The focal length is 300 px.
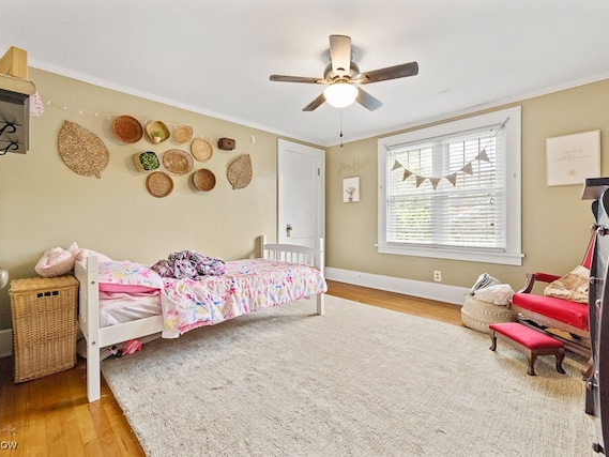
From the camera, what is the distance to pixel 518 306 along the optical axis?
254cm

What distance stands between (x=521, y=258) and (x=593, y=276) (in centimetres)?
243

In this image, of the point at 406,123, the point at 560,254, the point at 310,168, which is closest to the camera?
the point at 560,254

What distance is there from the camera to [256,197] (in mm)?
4182

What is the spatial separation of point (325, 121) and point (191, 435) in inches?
143

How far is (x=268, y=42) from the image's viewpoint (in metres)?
2.22

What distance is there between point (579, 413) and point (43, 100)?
172 inches

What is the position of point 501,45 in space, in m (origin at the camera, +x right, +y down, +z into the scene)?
(1.49, -1.39, 2.28)

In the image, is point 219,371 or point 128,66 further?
point 128,66

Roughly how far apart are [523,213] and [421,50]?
2.09m

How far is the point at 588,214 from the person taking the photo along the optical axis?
9.30 feet

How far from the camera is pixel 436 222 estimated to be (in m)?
3.89

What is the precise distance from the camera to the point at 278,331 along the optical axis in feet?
9.09

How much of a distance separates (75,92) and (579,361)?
15.5 ft

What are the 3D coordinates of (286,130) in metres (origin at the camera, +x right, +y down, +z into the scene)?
(-0.28, -1.46, 4.41)

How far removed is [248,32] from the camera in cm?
211

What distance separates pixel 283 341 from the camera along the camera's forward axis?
2537 millimetres

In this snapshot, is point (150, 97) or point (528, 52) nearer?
point (528, 52)

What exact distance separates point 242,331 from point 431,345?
1.66 m

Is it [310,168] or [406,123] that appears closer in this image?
[406,123]

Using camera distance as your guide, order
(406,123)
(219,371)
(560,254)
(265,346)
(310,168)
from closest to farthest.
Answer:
(219,371) < (265,346) < (560,254) < (406,123) < (310,168)

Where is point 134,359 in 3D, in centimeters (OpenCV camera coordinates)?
(-127, 97, 219)

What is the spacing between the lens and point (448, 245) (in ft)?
12.3
